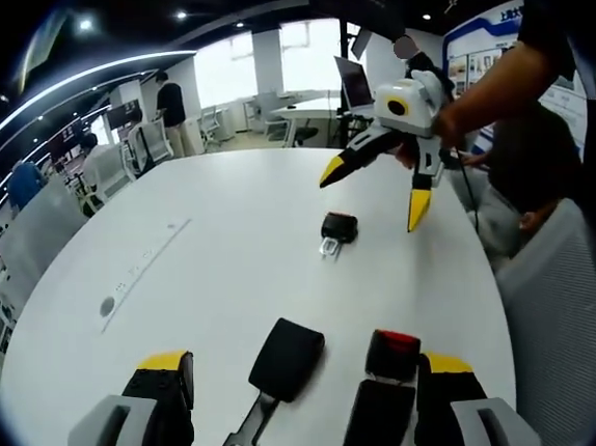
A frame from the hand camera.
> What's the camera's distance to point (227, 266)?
About 0.30 meters
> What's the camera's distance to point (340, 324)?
About 0.22 meters
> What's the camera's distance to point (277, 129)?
About 2.25 meters
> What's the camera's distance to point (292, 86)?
About 3.83 meters
